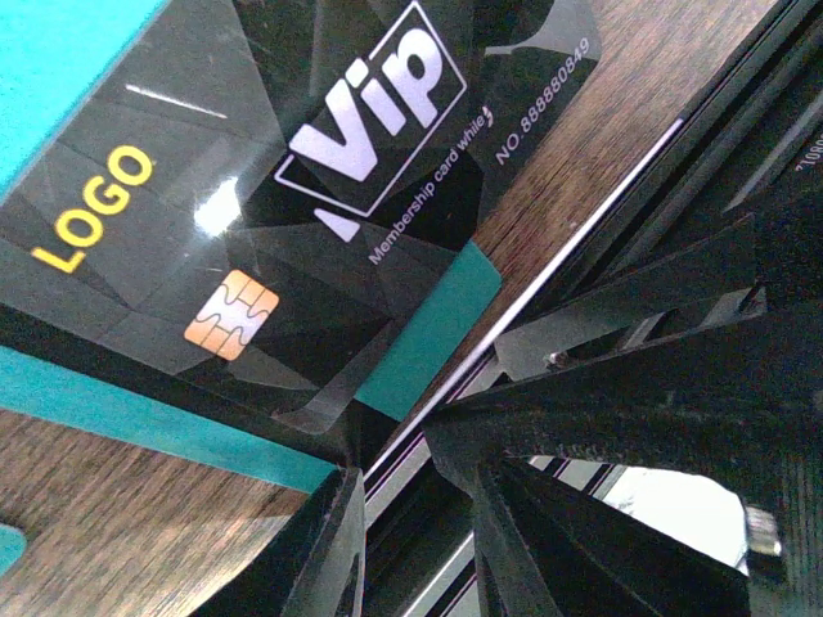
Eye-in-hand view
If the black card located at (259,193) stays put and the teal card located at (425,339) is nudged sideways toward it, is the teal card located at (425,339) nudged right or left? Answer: left
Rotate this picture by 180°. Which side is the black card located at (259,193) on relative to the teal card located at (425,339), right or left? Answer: right
